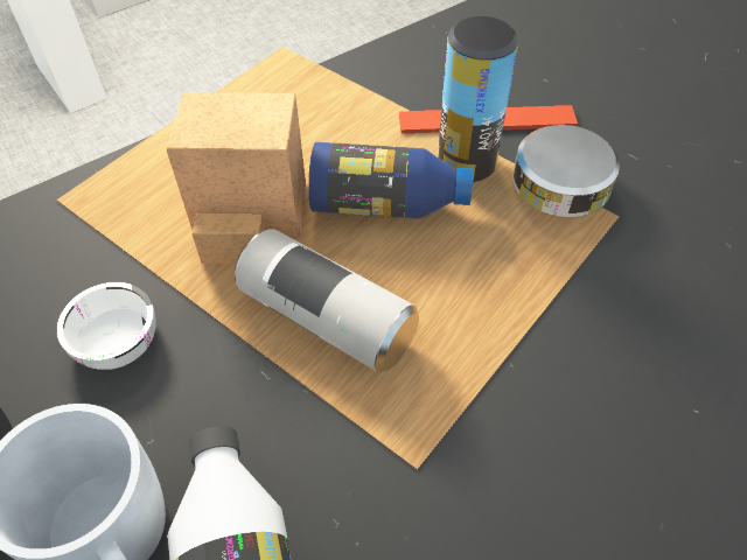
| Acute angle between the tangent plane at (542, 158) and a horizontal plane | 0 deg |
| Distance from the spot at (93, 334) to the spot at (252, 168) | 0.172 m |
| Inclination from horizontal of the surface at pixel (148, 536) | 85 deg |
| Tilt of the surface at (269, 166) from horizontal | 90 deg |
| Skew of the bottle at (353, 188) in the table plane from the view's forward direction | 84 deg |
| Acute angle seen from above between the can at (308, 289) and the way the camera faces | 55 deg |
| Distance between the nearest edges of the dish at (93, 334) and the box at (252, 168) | 0.074 m |
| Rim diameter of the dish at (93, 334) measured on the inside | 0.060 m |
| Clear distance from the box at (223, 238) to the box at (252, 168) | 0.007 m |
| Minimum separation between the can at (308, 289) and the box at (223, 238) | 0.005 m |
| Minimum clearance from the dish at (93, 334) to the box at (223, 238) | 0.054 m |
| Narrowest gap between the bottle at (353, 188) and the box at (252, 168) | 0.009 m |
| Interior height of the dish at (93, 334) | 0.022 m |
